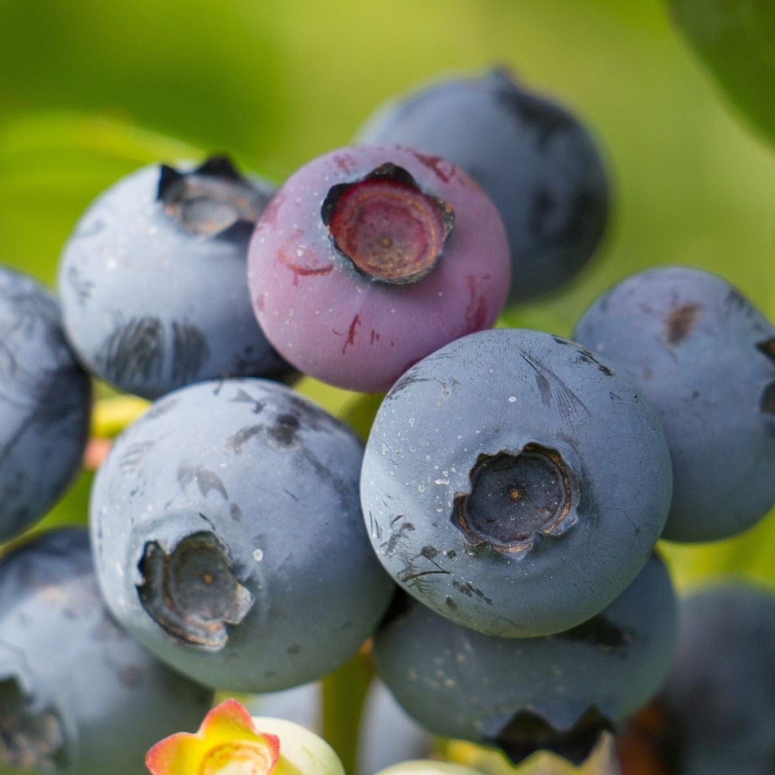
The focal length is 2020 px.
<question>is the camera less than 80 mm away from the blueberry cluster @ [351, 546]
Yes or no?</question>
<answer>No</answer>
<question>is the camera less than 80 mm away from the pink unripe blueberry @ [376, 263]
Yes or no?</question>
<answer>No</answer>
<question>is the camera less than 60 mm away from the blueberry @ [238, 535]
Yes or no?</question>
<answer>No</answer>
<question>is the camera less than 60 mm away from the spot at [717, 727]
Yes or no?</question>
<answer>No</answer>
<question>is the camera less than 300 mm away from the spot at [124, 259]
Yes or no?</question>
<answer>Yes</answer>
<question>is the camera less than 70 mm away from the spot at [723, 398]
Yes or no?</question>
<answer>No</answer>
